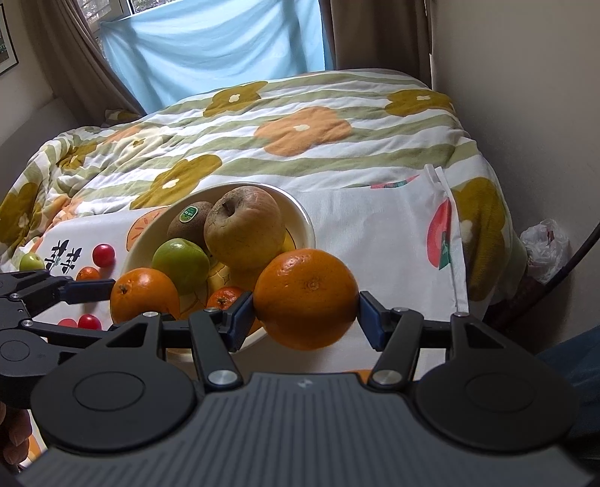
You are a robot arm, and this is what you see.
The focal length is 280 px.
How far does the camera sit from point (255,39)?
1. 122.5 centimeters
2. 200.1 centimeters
1.
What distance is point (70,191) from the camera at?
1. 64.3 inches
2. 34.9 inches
2.
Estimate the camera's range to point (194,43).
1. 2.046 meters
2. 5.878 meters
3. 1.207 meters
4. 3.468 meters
3.
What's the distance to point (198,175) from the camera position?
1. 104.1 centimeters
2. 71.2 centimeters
2.
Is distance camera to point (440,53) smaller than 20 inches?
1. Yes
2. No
2.
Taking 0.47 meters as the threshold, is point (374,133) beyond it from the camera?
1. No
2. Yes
2.
